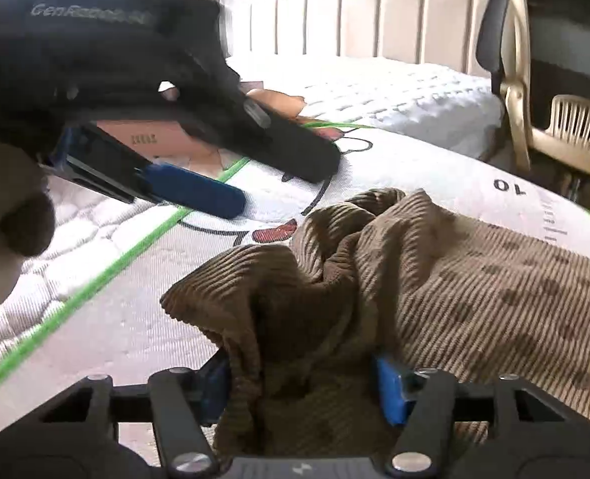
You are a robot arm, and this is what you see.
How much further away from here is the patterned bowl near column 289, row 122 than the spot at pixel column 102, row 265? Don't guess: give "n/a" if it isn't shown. n/a
Find the depth of the spot at pixel column 527, row 109. 0.803 meters
Need the farther of the spot at pixel column 77, row 202 and the white cartoon-print mat near column 447, row 167 from the camera. Don't guess: give "n/a" if it isn't shown. The spot at pixel column 77, row 202
Compare the depth of the brown ribbed garment near column 496, row 287 and the spot at pixel column 427, row 35. Which is farther? Don't guess: give "n/a" if it isn't shown. The spot at pixel column 427, row 35
